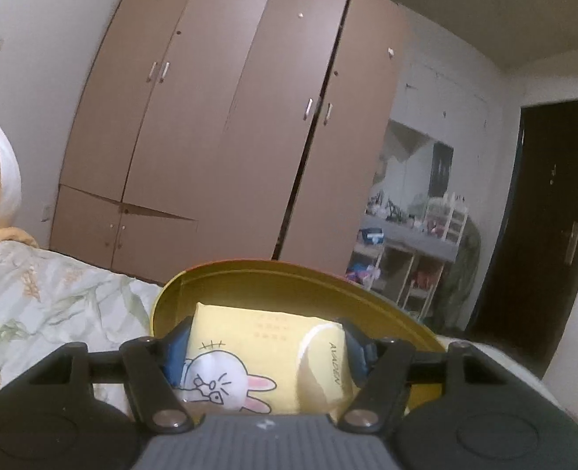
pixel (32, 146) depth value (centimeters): 112
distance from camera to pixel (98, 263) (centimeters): 154
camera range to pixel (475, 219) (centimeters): 253
